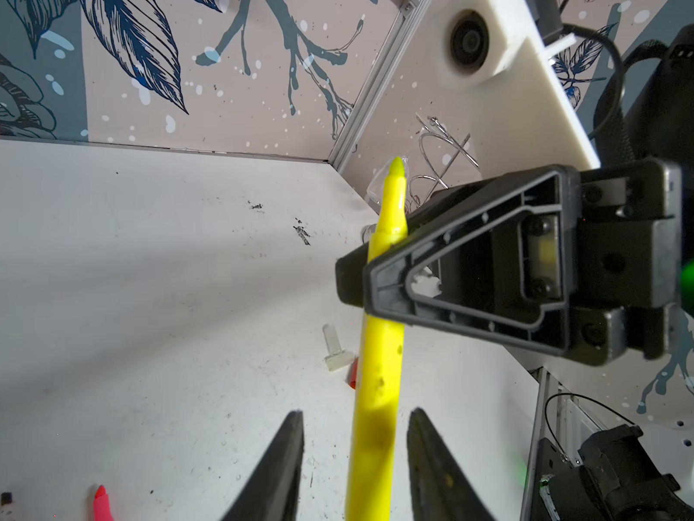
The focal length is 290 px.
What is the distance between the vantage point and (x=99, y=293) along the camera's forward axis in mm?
296

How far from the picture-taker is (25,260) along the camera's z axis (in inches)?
11.13

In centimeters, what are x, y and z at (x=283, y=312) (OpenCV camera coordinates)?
(-8.4, 6.4, 39.4)

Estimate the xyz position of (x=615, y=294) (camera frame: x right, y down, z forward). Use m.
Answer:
(0.094, 0.011, 0.100)

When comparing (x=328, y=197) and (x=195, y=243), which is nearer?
(x=195, y=243)

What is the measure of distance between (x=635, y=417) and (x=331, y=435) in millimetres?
655

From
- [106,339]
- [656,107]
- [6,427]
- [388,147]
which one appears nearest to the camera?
[656,107]

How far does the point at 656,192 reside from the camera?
0.092 metres

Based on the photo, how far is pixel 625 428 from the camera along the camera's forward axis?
34.0 centimetres

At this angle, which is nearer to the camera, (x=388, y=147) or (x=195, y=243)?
(x=195, y=243)

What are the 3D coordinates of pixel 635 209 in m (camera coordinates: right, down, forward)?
(0.099, -0.017, 0.098)

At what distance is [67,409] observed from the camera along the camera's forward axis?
229mm

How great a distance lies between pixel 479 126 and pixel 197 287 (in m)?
0.338

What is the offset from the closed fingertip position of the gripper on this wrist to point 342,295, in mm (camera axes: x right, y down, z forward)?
(-4, -37, 12)

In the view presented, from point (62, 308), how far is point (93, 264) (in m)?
0.054

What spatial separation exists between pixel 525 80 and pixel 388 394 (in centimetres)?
12.3

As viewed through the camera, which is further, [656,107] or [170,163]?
[170,163]

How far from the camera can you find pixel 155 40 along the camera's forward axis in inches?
16.94

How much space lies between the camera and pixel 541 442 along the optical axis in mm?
471

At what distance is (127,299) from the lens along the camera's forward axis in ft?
1.003

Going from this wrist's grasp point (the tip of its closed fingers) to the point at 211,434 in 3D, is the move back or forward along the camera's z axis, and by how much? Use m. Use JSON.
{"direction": "forward", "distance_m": 0.168}

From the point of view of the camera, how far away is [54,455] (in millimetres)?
211

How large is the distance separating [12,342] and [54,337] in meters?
0.023

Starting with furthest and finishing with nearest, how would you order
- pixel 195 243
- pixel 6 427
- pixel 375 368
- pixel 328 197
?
1. pixel 328 197
2. pixel 195 243
3. pixel 6 427
4. pixel 375 368

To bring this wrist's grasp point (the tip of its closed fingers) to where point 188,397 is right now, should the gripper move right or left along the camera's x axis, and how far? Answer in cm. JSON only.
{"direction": "left", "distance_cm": 14.7}

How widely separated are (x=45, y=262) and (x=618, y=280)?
16.92 inches

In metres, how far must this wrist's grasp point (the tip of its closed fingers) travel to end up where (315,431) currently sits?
0.247
